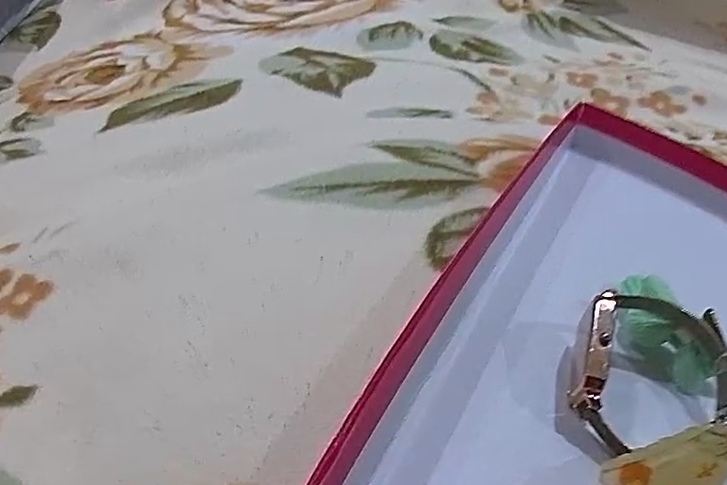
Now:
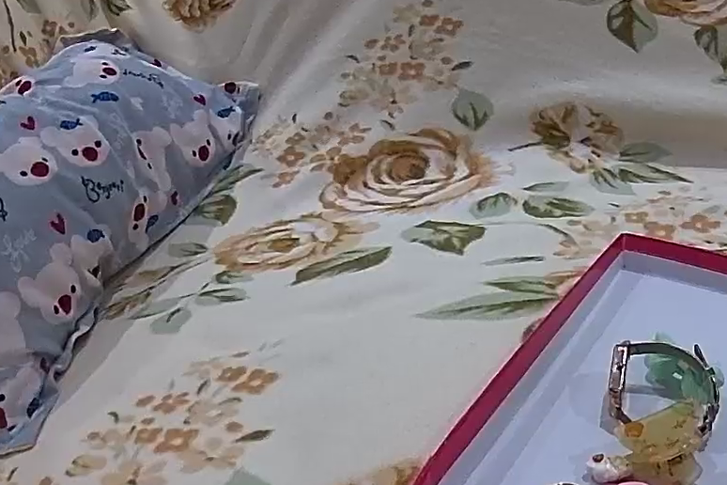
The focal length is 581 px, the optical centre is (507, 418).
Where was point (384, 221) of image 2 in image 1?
[240, 45]
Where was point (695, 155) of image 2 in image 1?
[657, 20]
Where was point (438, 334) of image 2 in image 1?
[292, 227]
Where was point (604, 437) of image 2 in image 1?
[561, 449]
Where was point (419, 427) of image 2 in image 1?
[253, 414]
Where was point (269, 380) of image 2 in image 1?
[39, 294]
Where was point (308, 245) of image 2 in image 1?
[135, 75]
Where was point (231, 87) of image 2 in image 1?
out of view
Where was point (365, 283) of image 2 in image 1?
[199, 132]
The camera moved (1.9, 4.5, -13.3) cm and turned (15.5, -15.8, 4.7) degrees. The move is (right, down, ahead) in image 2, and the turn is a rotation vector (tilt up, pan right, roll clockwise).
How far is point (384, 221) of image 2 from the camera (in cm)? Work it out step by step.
Match in image 1: (240, 45)
Lens distortion: too large to triangulate
Depth ≈ 55.1 cm
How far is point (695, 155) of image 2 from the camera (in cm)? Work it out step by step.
Match in image 1: (657, 20)
Lens distortion: too large to triangulate
Depth ≈ 58.9 cm
